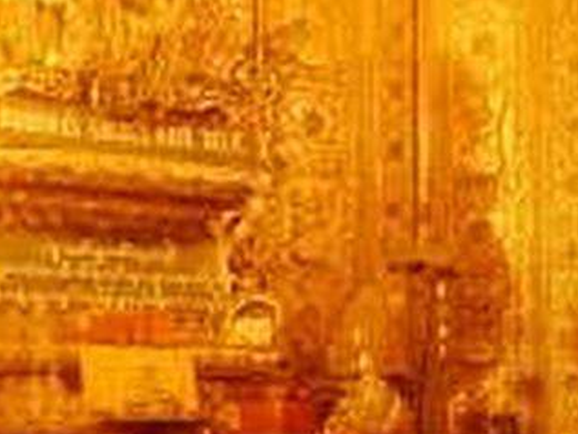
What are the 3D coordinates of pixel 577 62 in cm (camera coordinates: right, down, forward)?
(144, -77, 873)

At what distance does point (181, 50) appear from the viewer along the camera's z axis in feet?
28.8

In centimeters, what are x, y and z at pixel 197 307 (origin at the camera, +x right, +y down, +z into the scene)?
(-44, 44, 846)

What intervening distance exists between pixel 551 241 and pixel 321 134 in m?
1.30

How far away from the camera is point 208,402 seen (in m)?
8.05

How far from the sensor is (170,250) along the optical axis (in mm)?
8438

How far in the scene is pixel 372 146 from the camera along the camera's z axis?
9.10 m

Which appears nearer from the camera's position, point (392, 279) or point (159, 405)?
point (159, 405)

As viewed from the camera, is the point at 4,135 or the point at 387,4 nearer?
the point at 4,135

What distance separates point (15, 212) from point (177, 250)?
2.97 ft

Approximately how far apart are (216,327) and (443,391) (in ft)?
4.11

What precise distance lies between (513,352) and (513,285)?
352mm

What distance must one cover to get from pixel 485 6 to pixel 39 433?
3475mm

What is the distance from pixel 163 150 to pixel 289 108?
3.71 feet

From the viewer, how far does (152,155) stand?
8038mm

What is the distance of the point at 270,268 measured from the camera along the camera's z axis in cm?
881

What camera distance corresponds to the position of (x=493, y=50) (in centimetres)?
919

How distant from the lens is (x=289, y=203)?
29.2 feet

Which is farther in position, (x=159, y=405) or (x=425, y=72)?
(x=425, y=72)

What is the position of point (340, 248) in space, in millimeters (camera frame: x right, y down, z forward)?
(263, 165, 8980)

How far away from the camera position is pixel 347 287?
895cm
